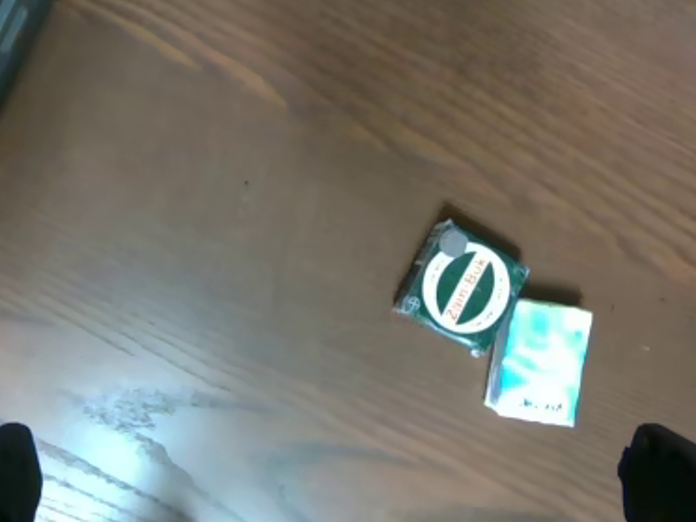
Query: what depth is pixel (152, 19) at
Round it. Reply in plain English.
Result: Pixel (152, 19) lies at roughly 15 in from the camera.
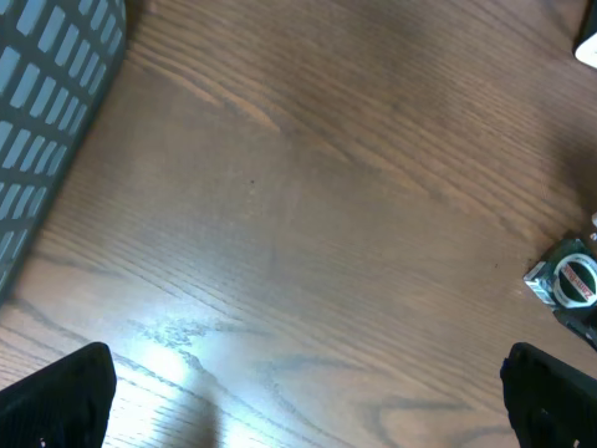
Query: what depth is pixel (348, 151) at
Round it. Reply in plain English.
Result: Pixel (348, 151) lies at roughly 16 in from the camera.
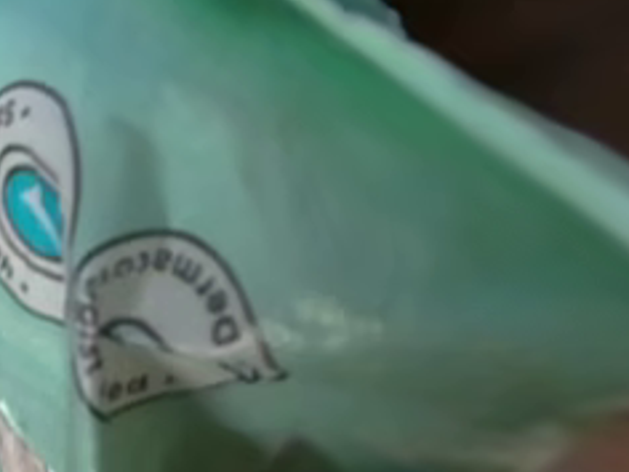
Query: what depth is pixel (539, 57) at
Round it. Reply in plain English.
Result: Pixel (539, 57) lies at roughly 7 in from the camera.
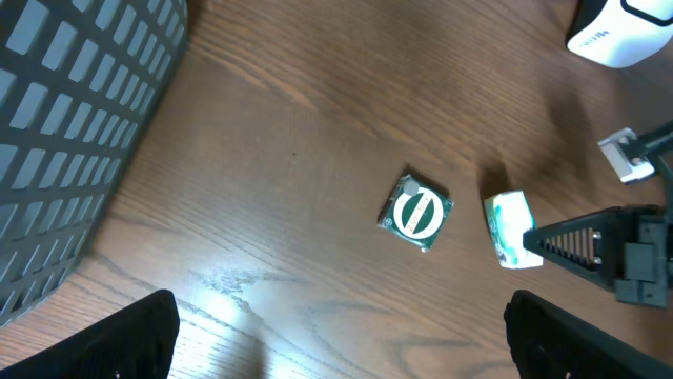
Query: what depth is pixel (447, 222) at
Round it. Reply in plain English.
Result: Pixel (447, 222) lies at roughly 16 in from the camera.
